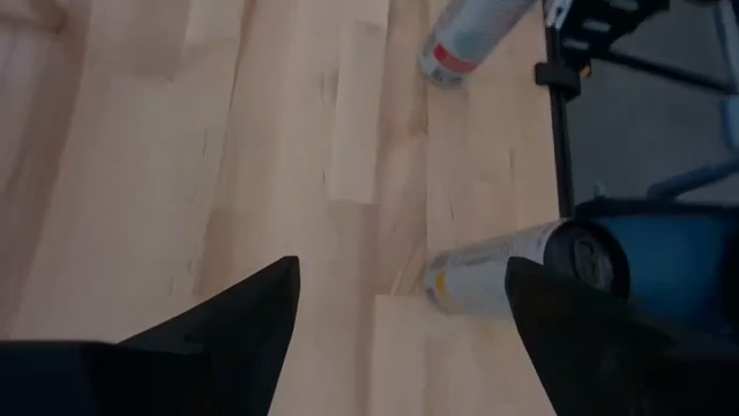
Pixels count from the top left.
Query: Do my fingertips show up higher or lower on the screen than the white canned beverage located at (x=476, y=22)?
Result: Lower.
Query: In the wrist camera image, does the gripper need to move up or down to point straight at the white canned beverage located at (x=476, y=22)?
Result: Up.
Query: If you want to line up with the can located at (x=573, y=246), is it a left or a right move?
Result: Right.
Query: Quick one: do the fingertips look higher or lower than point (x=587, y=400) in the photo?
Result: Higher.
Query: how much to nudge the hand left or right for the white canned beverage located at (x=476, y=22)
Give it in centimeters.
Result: 7.3 centimeters right.
